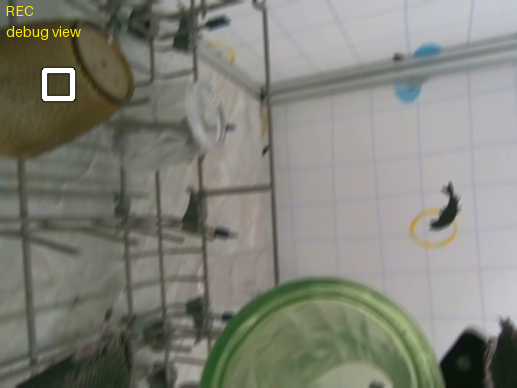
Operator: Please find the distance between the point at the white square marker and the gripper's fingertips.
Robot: 203 millimeters
